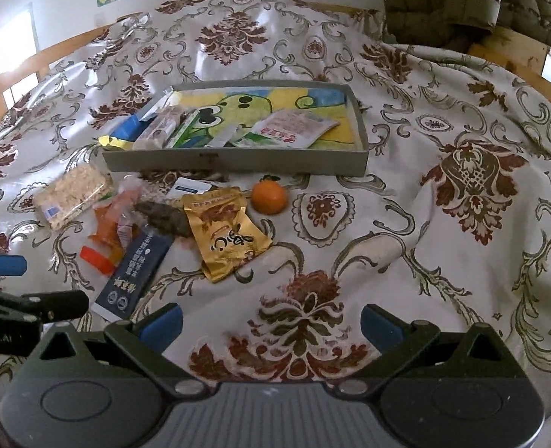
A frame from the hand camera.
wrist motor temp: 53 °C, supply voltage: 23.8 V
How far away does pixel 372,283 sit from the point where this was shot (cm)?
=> Seen from the camera, pixel 372,283 lies at a depth of 21 cm.
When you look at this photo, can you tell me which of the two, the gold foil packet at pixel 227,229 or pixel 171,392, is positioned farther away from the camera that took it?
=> Between the gold foil packet at pixel 227,229 and pixel 171,392, the more distant from the lens is the gold foil packet at pixel 227,229.
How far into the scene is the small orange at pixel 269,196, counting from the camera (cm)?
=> In this image, the depth of the small orange at pixel 269,196 is roughly 27 cm.
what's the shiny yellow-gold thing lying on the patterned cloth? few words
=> a wrapped snack packet
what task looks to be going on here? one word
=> sorting
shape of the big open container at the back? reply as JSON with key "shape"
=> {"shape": "rectangular"}
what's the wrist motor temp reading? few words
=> 53 °C
